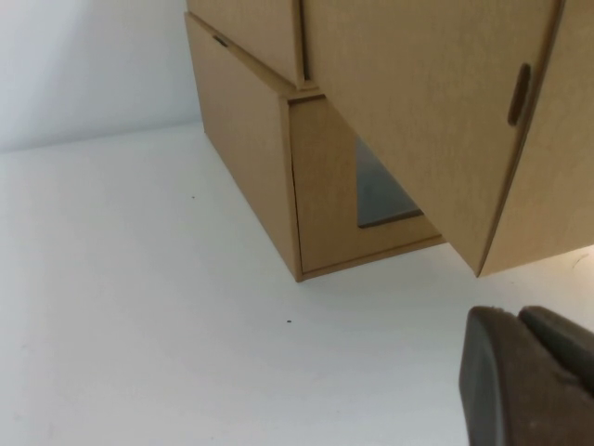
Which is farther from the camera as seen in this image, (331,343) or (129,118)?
(129,118)

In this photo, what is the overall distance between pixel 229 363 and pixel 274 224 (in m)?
0.123

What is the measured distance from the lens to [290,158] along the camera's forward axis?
358 mm

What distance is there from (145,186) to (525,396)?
1.700 ft

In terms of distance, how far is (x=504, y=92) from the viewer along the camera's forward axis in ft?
0.574

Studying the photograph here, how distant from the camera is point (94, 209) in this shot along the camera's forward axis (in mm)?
527

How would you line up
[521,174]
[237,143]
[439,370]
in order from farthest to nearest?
[237,143] > [439,370] > [521,174]

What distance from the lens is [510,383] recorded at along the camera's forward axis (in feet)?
0.284

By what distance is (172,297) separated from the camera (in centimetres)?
41.0

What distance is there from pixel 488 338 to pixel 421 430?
224mm

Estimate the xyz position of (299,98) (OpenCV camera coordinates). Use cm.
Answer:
(0.5, -8.0, 33.9)

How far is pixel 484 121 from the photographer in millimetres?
187

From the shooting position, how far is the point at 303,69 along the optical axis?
0.334 meters

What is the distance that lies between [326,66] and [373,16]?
0.218 ft

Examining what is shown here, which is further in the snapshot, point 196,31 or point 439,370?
point 196,31

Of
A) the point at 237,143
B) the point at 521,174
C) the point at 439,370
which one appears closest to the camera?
the point at 521,174

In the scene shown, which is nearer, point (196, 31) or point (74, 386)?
point (74, 386)

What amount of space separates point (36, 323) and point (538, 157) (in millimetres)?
341

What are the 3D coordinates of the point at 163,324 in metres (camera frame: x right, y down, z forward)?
(-0.087, 0.064, 0.384)

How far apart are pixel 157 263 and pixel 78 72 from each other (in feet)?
0.959

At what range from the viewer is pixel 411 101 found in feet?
0.749

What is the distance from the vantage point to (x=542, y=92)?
0.546 ft

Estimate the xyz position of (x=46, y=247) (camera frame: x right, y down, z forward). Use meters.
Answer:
(-0.205, 0.014, 0.475)
